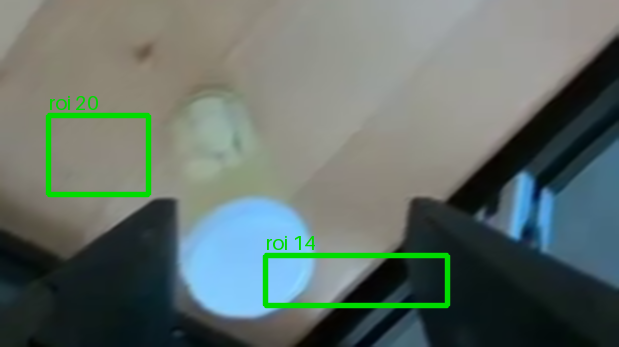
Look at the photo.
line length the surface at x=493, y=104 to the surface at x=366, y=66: 5 centimeters
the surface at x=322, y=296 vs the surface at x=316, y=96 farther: the surface at x=322, y=296
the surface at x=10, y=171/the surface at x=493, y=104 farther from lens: the surface at x=493, y=104
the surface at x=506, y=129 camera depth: 21 centimeters
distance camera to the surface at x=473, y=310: 8 centimeters
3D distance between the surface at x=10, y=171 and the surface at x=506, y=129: 15 centimeters
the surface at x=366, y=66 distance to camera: 18 centimeters
